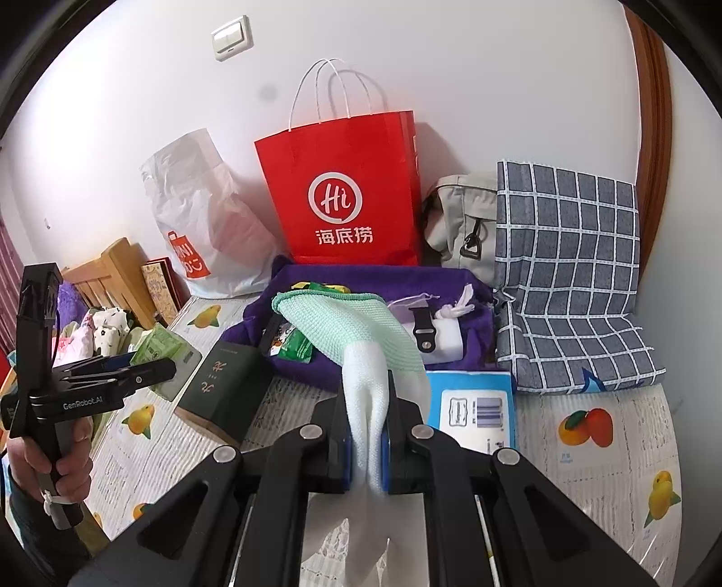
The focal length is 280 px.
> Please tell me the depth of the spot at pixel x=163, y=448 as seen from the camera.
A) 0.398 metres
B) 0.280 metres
B
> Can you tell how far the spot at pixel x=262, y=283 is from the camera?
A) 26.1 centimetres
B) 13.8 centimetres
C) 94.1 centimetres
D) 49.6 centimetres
D
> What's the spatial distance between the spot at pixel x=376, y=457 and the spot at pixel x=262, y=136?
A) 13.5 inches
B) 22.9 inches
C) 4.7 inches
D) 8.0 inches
B
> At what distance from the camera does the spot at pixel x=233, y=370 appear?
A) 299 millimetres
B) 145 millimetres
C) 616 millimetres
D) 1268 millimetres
A
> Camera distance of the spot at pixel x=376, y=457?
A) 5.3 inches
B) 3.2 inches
B
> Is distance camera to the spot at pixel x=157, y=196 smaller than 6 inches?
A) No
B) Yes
A
